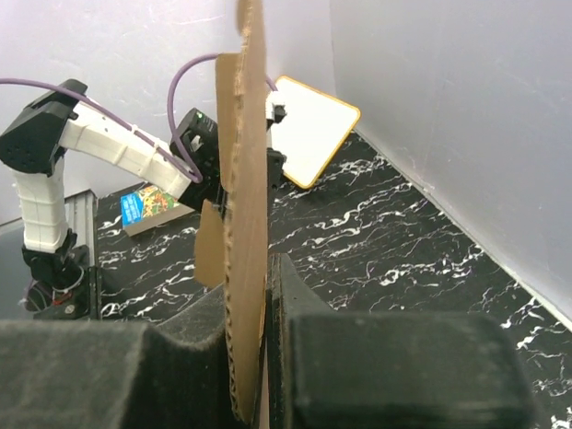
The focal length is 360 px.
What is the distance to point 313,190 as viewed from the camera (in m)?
0.845

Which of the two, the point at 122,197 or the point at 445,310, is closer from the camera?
the point at 445,310

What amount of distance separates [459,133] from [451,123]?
0.076 feet

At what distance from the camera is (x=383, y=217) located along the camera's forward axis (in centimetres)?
75.4

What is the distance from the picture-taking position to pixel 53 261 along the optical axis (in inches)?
26.34

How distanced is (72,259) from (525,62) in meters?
0.858

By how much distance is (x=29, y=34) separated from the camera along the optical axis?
718 millimetres

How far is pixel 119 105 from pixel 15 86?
0.664ft

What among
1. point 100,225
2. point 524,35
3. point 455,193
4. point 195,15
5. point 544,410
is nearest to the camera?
point 544,410

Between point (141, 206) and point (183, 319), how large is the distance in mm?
846

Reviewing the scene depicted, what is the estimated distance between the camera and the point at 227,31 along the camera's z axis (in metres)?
0.853

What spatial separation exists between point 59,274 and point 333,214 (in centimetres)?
57.0

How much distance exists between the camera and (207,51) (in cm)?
86.3

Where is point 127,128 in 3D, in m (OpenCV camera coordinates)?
(-0.224, -0.122, 0.511)

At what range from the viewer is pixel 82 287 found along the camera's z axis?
0.738 metres

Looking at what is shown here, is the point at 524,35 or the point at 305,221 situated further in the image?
the point at 305,221

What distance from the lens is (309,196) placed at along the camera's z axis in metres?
0.832

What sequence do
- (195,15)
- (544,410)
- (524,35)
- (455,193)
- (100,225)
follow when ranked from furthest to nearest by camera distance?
(100,225), (195,15), (455,193), (524,35), (544,410)

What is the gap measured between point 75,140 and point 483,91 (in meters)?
0.615

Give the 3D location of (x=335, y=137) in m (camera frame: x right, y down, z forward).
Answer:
(0.110, -0.170, 0.807)

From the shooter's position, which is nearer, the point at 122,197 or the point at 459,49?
the point at 459,49

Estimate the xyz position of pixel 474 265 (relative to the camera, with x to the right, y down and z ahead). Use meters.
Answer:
(0.338, 0.091, 0.643)

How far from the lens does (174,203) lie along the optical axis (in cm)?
84.3
